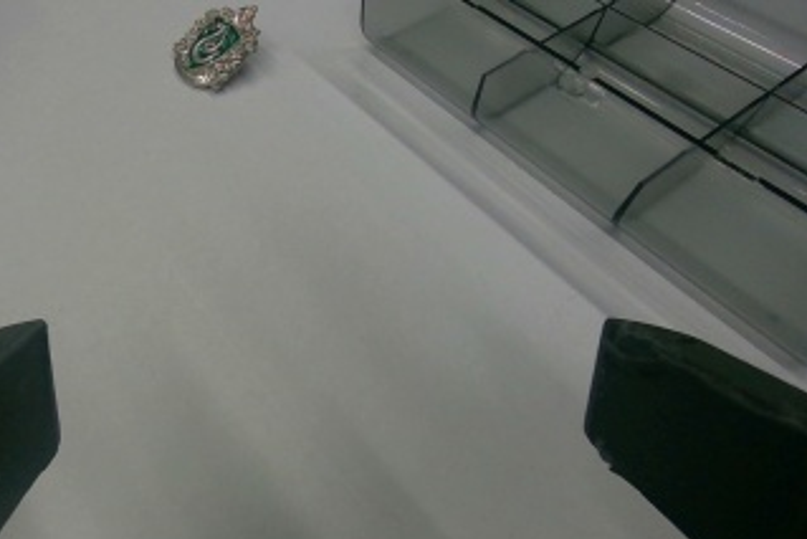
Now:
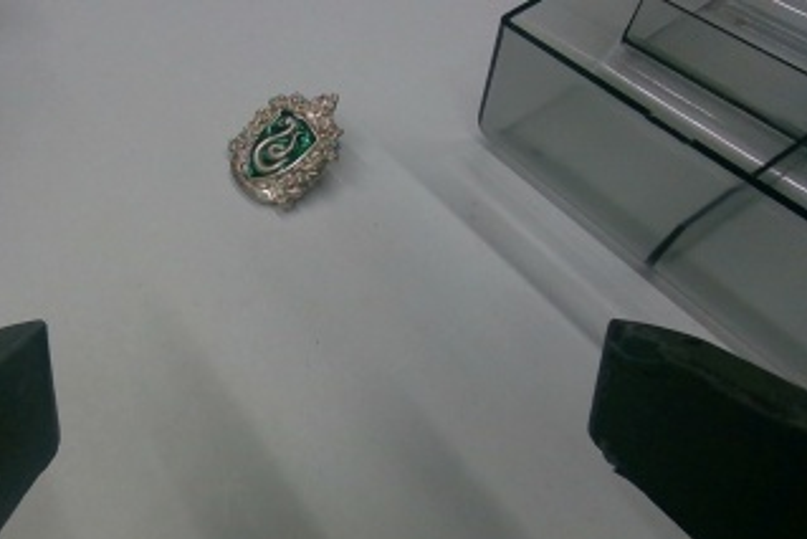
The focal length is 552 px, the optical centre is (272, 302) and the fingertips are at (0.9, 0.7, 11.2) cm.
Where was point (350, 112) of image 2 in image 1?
[268, 26]
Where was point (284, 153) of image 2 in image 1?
[215, 48]
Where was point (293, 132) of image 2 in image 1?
[222, 33]
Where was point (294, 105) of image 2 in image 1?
[224, 14]
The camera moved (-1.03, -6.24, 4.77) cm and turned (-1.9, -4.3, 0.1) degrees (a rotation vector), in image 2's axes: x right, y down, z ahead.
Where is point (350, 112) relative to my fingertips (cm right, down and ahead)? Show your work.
In image 1: (268, 26)
Lens distortion: small
Corrected for the turn = (268, 26) rotated by (1.9, 4.3, -0.1) degrees = (309, 2)
Shift in y = 2 − 112 = -110 px
Pixels from centre = 2 − 302 = -300 px
Depth = (focal length × move down − pixels from centre × move ahead) / shift = (552 × (-6.24) − (-300) × 4.77) / (-110) = (-3444.48 − (-1431)) / (-110) = -2013.48 / (-110) = 18.3 cm
Right of the camera = (x − centre x) × depth / focal length = (350 − 272) × 18.3 / 552 = 2.6 cm
Down from the camera = (y − centre y) × depth / focal length = (112 − 302) × 18.3 / 552 = -6.3 cm
From the fingertips = (right, down, depth) − fingertips = (2.6, -6.3, 18.3) − (0.9, 0.7, 11.2) = (1.7, -7.0, 7.1) cm
Would closing now pinch that exact spot? no
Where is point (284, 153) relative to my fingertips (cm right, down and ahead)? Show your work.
In image 1: (215, 48)
Lens distortion: small
Corrected for the turn = (215, 48) rotated by (1.9, 4.3, -0.1) degrees = (256, 27)
Shift in y = 27 − 153 = -126 px
Pixels from centre = 27 − 302 = -275 px
Depth = (focal length × move down − pixels from centre × move ahead) / shift = (552 × (-6.24) − (-275) × 4.77) / (-126) = (-3444.48 − (-1311.75)) / (-126) = -2132.73 / (-126) = 16.9 cm
Right of the camera = (x − centre x) × depth / focal length = (284 − 272) × 16.9 / 552 = 0.4 cm
Down from the camera = (y − centre y) × depth / focal length = (153 − 302) × 16.9 / 552 = -4.6 cm
From the fingertips = (right, down, depth) − fingertips = (0.4, -4.6, 16.9) − (0.9, 0.7, 11.2) = (-0.5, -5.3, 5.7) cm
Would closing now pinch that exact spot? no
